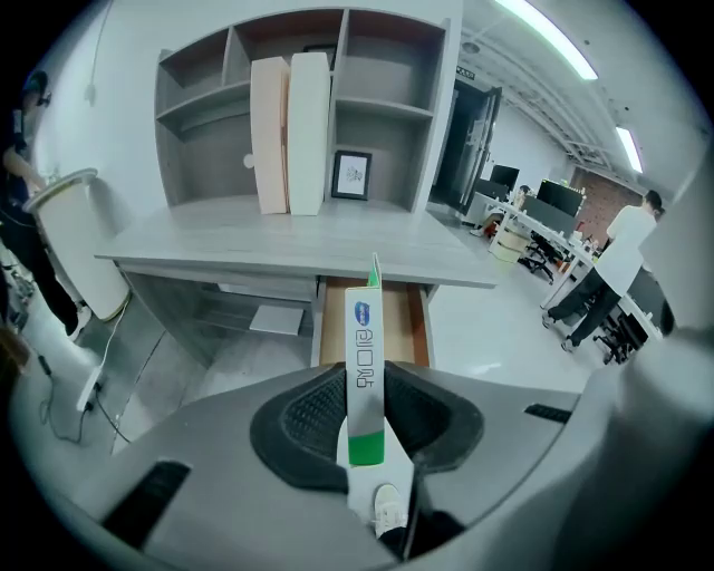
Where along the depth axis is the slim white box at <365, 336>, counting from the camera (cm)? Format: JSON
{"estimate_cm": 10.5}
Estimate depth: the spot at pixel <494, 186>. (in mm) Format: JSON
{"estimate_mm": 2082}
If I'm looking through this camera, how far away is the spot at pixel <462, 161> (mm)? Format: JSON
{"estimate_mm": 2468}
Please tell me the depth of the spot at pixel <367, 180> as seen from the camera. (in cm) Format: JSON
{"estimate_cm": 49.1}
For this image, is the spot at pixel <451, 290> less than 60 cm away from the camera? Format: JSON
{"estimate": false}
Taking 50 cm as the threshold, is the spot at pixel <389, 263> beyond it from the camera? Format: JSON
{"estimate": false}
